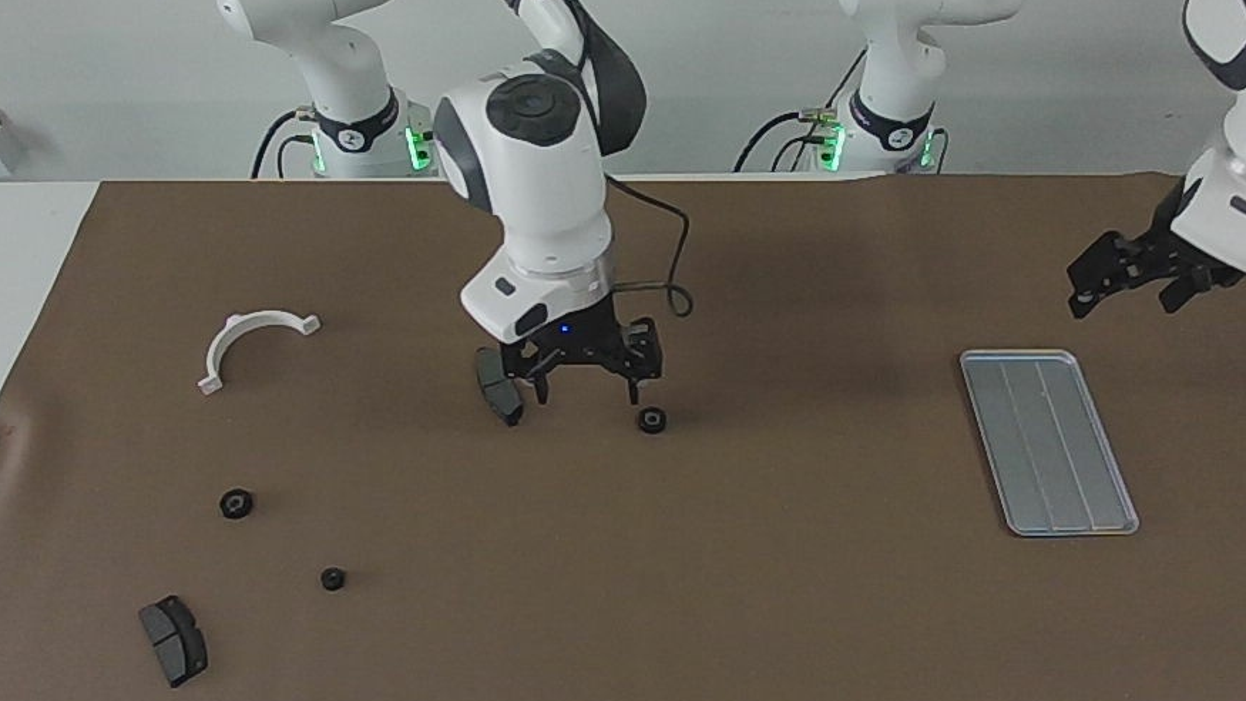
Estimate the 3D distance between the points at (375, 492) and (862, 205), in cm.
74.8
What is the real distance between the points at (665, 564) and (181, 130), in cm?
161.7
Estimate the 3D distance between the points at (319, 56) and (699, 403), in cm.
68.6
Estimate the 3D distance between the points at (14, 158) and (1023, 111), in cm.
226.2
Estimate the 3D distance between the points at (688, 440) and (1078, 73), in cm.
147.6
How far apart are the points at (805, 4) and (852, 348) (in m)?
0.969
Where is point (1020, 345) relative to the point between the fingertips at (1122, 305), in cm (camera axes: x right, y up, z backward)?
2.5, -3.6, -27.1
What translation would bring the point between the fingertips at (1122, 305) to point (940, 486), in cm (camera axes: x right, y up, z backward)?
-11.1, -19.2, -16.1
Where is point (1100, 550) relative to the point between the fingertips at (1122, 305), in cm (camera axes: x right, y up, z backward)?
4.4, -25.4, -12.2
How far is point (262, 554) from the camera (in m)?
0.905
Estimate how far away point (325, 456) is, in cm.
97.5
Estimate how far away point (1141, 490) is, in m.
0.967
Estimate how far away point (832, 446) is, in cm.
99.4
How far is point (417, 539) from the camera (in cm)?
92.1
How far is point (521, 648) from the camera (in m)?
0.856
